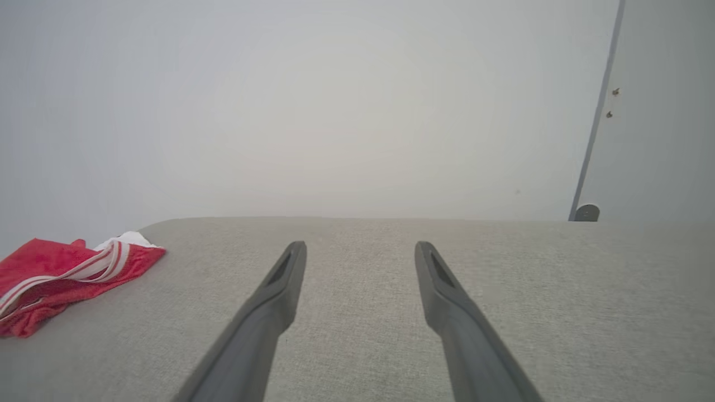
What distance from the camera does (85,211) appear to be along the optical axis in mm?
879

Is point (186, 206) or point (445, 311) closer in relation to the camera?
point (445, 311)

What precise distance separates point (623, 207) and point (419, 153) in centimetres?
41.3

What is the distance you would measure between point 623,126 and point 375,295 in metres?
0.539

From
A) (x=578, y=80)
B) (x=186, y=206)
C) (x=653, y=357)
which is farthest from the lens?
(x=186, y=206)

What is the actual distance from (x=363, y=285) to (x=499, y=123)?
0.376 m

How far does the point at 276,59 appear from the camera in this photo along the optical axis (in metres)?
0.527

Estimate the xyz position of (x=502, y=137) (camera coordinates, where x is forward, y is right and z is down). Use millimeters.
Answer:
(486, 255, -111)

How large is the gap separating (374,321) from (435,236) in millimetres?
148

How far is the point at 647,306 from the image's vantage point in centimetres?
21.7

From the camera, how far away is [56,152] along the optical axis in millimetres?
828

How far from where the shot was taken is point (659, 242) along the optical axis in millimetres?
285

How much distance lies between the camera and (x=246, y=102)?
1.915ft

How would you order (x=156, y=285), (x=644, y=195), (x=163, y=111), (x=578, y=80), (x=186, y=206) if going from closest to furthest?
(x=156, y=285) < (x=578, y=80) < (x=644, y=195) < (x=163, y=111) < (x=186, y=206)

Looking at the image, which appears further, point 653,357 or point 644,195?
point 644,195

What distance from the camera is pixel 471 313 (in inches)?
2.94

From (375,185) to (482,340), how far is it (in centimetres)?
52.9

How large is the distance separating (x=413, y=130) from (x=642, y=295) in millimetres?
388

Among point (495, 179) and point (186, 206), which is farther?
point (186, 206)

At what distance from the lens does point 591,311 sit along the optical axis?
0.726ft

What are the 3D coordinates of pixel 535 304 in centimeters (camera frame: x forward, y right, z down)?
(23.6, 15.4, 8.9)

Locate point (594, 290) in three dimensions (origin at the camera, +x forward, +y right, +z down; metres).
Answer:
(0.240, 0.209, 0.079)

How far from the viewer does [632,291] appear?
9.17 inches
